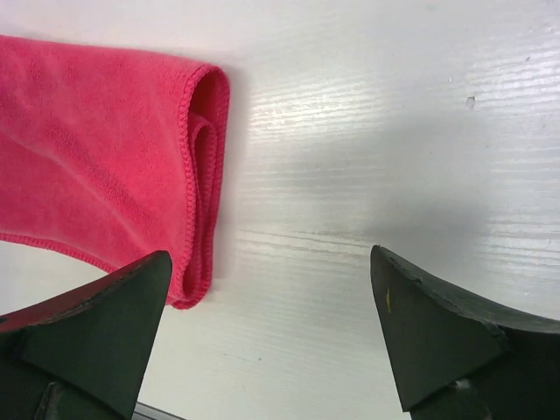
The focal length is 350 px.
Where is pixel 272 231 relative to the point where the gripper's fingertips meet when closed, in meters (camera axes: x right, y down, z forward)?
(0.000, -0.008, 0.058)

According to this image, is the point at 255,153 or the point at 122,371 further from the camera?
the point at 255,153

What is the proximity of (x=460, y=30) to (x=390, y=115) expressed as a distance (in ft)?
0.143

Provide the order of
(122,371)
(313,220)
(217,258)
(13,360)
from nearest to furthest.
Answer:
(13,360) < (122,371) < (313,220) < (217,258)

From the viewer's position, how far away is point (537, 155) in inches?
5.58

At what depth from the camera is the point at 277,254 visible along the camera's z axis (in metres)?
0.209

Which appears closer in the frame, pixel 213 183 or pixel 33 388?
pixel 33 388

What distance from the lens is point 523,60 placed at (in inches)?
5.39

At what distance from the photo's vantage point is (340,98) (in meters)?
0.172

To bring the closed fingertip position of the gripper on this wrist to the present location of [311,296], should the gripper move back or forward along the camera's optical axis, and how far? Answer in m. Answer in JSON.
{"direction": "forward", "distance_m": 0.057}

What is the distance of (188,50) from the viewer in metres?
0.205

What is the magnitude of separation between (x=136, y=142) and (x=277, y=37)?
107mm

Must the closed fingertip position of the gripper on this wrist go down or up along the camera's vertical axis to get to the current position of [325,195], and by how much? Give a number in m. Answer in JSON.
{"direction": "up", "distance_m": 0.028}

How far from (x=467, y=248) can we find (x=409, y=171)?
4.5cm

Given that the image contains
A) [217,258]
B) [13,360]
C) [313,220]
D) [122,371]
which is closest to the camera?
[13,360]

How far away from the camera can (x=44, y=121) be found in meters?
0.249

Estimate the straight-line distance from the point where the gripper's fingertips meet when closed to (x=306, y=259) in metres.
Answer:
0.057

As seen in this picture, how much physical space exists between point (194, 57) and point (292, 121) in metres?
0.074

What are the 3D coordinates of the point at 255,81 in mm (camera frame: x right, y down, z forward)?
(-14, -72, 190)

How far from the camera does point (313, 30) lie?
17.0 cm

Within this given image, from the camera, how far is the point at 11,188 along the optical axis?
286 millimetres

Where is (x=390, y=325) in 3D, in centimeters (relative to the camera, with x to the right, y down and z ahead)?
(3.9, 4.1, 12.3)

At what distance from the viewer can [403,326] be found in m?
0.110

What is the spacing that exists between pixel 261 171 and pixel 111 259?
137 millimetres

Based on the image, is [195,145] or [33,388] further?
[195,145]

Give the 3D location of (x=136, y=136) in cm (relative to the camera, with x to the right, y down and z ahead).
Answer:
(-9.1, -4.7, 21.4)

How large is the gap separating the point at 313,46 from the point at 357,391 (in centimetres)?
19.7
